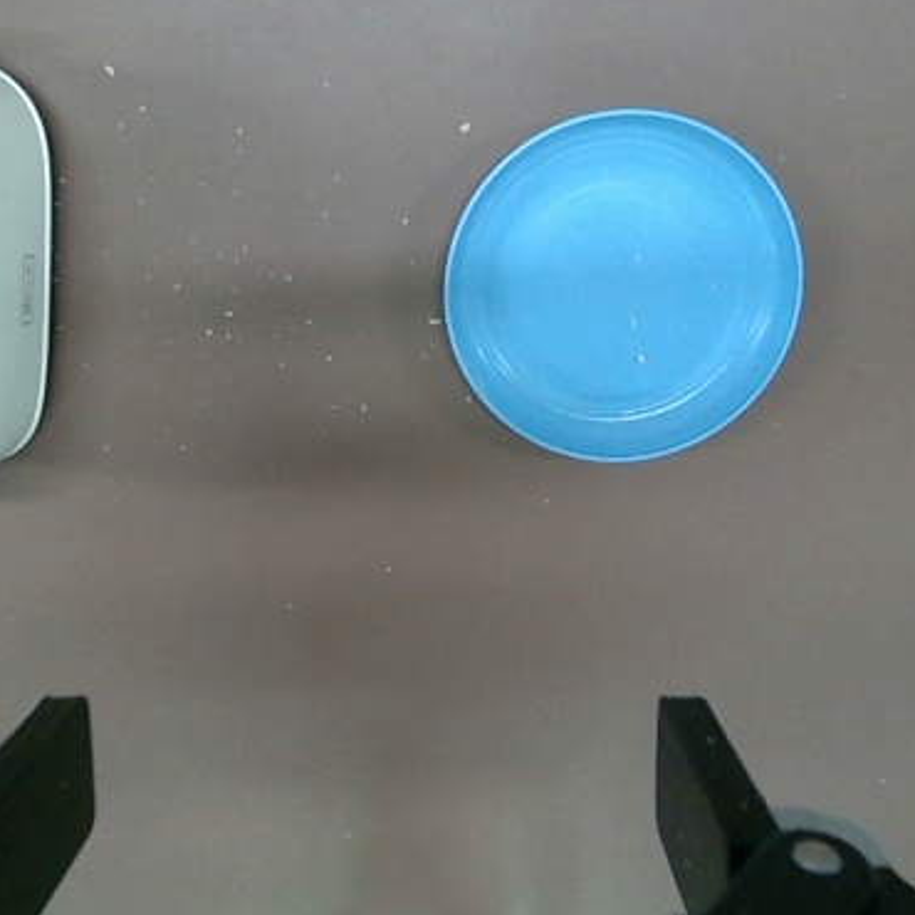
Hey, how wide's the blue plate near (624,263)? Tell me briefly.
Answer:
Maybe 198 mm.
